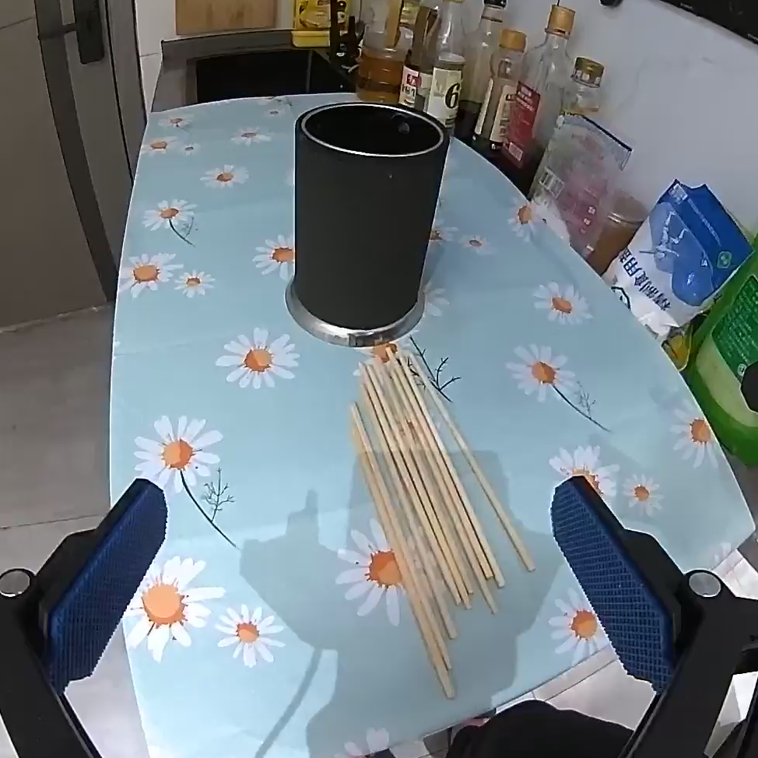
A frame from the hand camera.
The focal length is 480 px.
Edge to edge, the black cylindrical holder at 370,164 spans 10cm.
